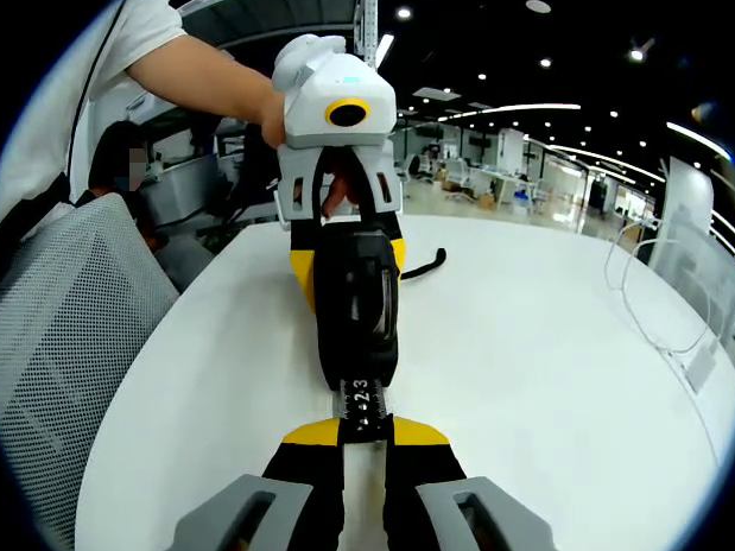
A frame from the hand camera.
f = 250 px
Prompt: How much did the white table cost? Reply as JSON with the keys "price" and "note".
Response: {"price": null, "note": "The photo can't show what the table cost."}

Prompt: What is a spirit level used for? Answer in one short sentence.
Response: It is used to check whether a surface is perfectly horizontal or vertical.

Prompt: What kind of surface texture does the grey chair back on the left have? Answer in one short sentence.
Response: It has a mesh texture full of tiny holes.

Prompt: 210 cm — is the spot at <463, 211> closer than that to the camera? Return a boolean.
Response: False

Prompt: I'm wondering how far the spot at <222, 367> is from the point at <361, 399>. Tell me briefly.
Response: Looks like 11.0 cm.

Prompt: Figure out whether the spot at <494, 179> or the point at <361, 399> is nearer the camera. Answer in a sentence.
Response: I'd say the point at <361, 399>.

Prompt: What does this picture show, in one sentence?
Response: In a large office-like room, a person's hand holds a white and grey gripper device that grasps a dark object over a white table, with another pair of gripper jaws at the bottom of the view.

